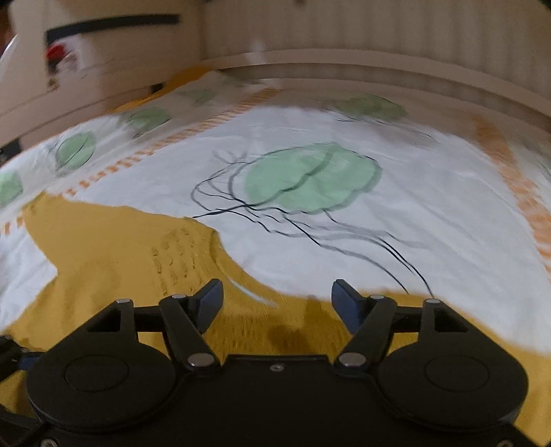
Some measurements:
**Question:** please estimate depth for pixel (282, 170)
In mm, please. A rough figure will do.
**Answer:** It's 416 mm away.

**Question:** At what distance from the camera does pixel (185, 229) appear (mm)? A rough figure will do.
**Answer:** The depth is 283 mm.

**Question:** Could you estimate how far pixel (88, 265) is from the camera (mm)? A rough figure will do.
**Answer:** Somewhere near 230 mm.

